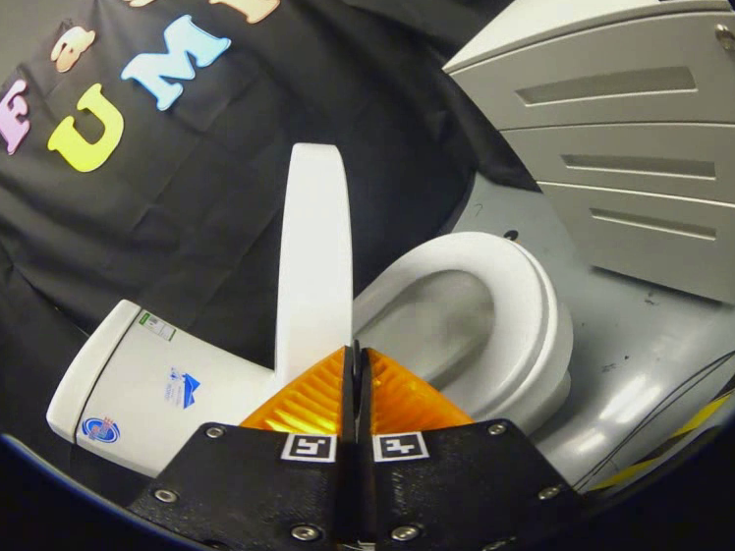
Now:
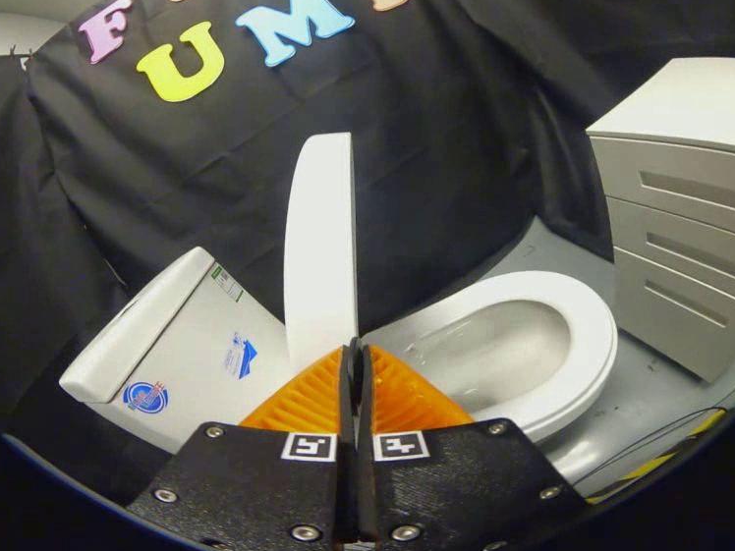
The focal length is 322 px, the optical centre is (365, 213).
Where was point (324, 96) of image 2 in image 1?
[222, 123]
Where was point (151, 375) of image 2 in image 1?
[99, 412]
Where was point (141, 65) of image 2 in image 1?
[51, 143]
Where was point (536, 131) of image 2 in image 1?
[444, 92]
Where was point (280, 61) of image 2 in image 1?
[171, 102]
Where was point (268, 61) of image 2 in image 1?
[161, 105]
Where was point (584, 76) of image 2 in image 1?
[469, 22]
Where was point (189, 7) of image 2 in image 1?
[77, 74]
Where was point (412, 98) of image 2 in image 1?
[306, 98]
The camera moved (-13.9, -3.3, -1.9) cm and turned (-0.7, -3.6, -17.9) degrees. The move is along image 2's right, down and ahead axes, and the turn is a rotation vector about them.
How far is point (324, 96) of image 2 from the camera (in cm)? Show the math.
Match in image 1: (222, 123)
Lens distortion: too large to triangulate
Depth by eye ≈ 89.5 cm
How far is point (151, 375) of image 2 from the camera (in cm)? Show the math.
Match in image 1: (99, 412)
Lens distortion: too large to triangulate
Depth by eye ≈ 23.1 cm
